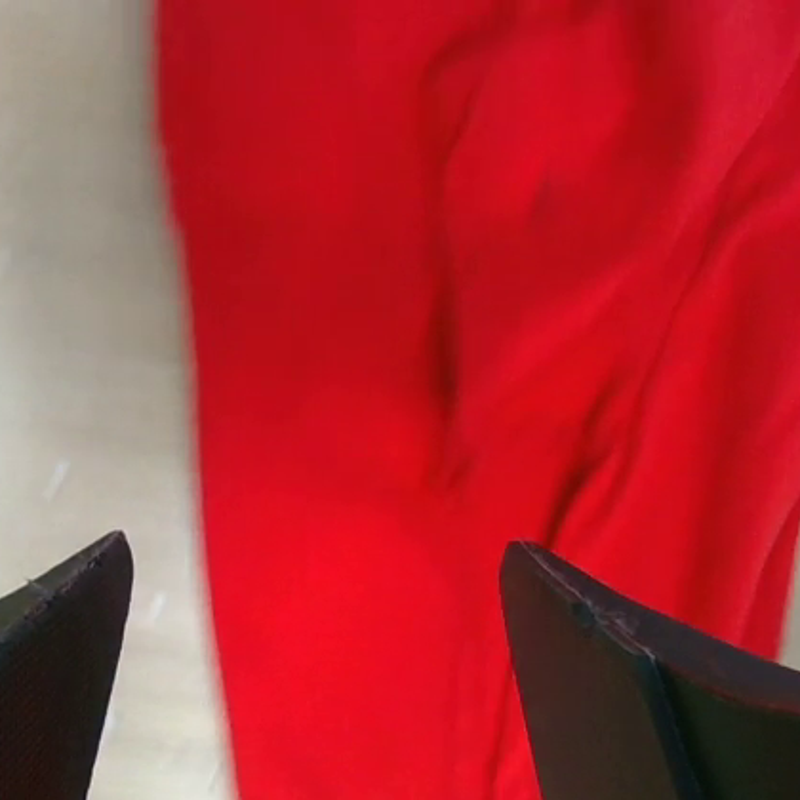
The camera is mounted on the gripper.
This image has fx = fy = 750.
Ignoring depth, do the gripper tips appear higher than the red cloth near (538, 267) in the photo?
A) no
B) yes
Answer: A
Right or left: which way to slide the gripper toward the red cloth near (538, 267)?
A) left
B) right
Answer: B
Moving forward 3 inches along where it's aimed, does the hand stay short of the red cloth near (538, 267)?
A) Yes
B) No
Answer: A
